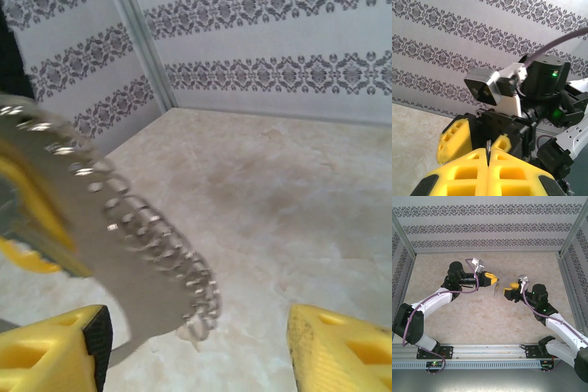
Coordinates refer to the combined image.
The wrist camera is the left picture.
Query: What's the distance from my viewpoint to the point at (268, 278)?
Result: approx. 0.365 meters
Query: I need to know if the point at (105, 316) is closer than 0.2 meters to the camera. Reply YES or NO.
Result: YES
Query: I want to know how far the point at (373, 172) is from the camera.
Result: approx. 0.440 meters
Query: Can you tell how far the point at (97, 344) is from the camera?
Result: approx. 0.083 meters
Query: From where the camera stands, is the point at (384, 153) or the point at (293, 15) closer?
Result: the point at (384, 153)
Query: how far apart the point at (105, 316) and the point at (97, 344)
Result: approx. 0.008 meters
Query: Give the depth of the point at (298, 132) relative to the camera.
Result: approx. 0.578 meters
